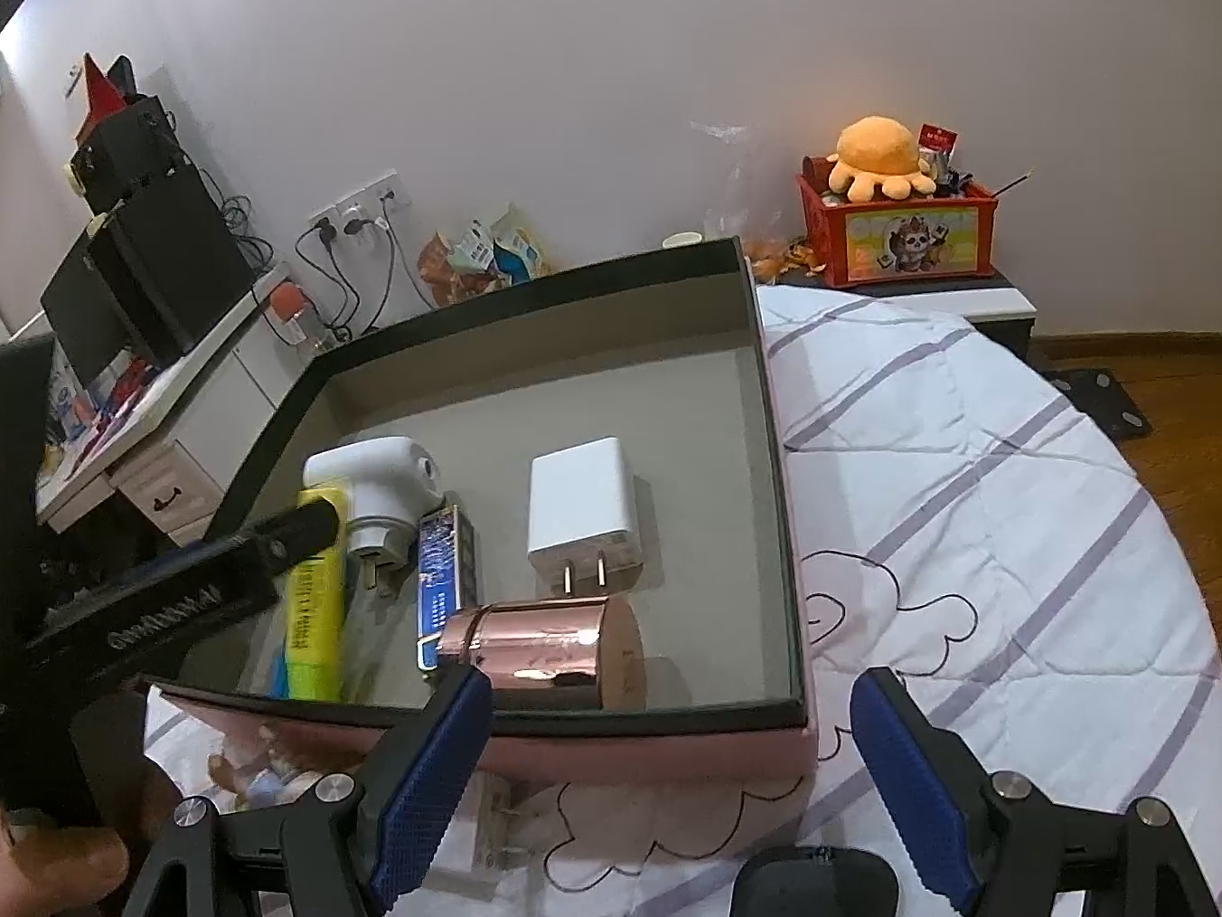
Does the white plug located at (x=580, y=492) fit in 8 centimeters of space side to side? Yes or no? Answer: Yes
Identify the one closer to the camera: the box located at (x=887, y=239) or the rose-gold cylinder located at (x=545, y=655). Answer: rose-gold cylinder
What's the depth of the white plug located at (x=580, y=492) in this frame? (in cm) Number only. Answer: 21.0
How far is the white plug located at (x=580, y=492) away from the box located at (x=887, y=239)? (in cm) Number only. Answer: 86.1
